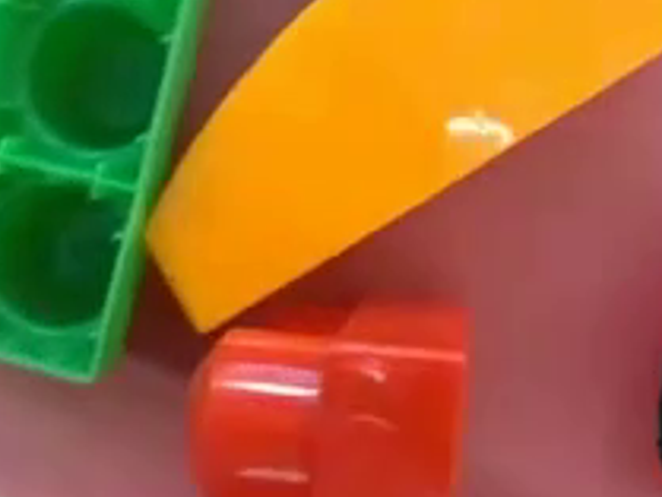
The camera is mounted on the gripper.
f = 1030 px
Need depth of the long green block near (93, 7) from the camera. ~16.4 cm
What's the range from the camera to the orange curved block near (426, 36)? ~16.2 cm
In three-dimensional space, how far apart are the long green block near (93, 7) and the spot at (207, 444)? ~7.3 cm
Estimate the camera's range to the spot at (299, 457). ~14.0 cm
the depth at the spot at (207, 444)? ~14.3 cm
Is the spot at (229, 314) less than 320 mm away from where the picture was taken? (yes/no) yes
